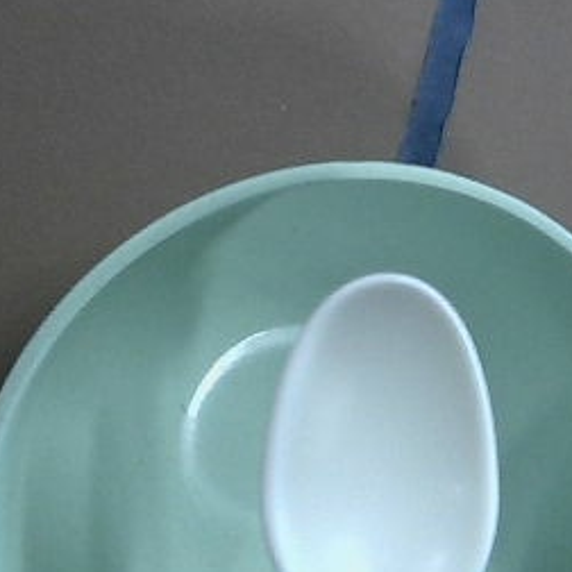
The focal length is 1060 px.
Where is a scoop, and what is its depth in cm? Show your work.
Position in the image: (380, 505)
Edges: (264, 510), (495, 510)
Apparent span = 495 - 264 = 231 px
Physical span ≈ 3.4 cm
Distance = focal length · physical span / apparent span = 1060 · 3.4 / 231 = 15.6 cm
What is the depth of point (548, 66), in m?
0.248
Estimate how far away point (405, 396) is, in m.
0.159
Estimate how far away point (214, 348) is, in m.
0.228
